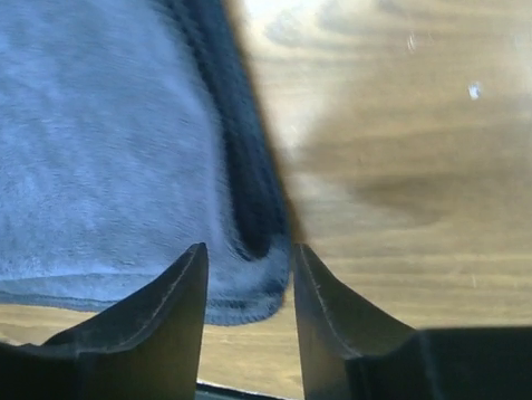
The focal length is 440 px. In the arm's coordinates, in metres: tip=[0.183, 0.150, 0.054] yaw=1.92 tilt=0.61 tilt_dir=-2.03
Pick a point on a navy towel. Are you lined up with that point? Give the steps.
Navy towel: pixel (87, 137)
Where the gripper would land if lowered vertically: (296, 205)
Offset right in the image ≈ -0.101 m
Offset up in the image ≈ 0.020 m
Image right, in the arm's axes = (cos(yaw), sin(yaw)) = (cos(1.92), sin(1.92)) = (-0.342, 0.940)
Image up, in the arm's axes = (-sin(yaw), cos(yaw)) = (-0.940, -0.342)
Move = offset right × image right + offset up × image up = -0.101 × (-0.342, 0.940) + 0.020 × (-0.940, -0.342) = (0.016, -0.102) m
Target = tip + move = (0.183, 0.150) + (0.016, -0.102) = (0.199, 0.048) m
Length of the move = √(0.016² + (-0.102)²) = 0.103 m
Lined up (within 0.02 m)? 0.103 ≥ 0.02, so no
